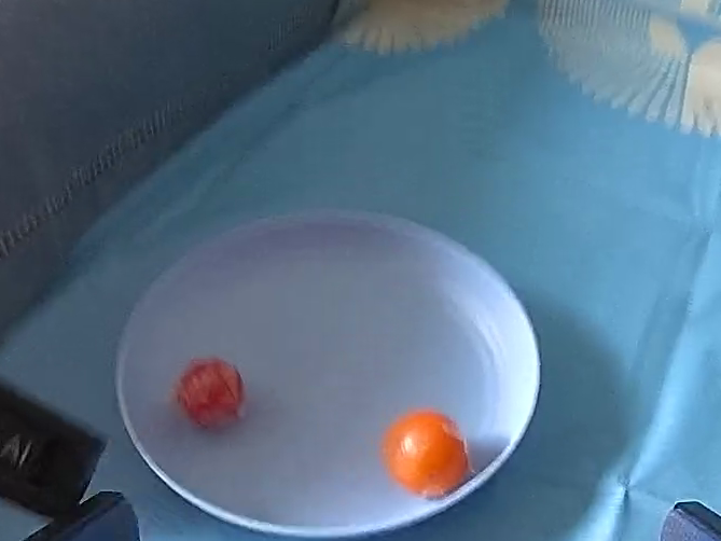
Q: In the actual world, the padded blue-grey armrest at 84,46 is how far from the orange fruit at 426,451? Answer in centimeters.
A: Close to 31.2 centimeters.
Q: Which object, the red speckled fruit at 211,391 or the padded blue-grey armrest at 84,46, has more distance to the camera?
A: Farther: the padded blue-grey armrest
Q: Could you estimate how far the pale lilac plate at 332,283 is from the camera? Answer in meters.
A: About 0.435 meters from the camera.
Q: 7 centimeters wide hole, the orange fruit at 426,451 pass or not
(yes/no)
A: Yes.
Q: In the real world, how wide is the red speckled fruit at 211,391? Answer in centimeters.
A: Around 3.3 centimeters across.
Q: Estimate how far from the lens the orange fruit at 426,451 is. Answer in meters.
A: 0.334 meters, roughly.
